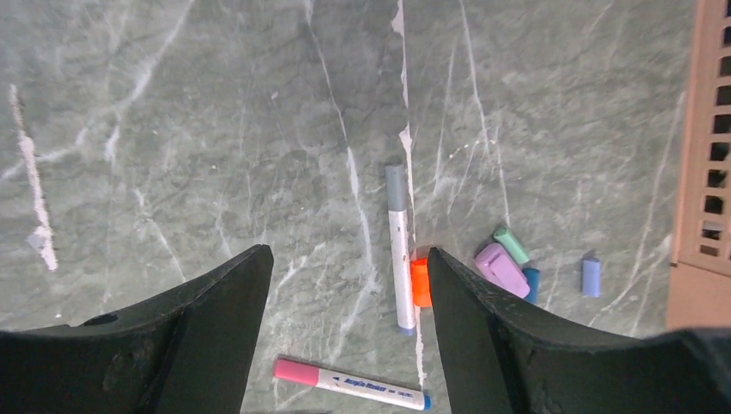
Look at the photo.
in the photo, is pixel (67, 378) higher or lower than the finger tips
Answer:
lower
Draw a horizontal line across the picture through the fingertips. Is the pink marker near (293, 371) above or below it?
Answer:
below
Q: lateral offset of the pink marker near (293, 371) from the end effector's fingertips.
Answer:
left 1.7 inches
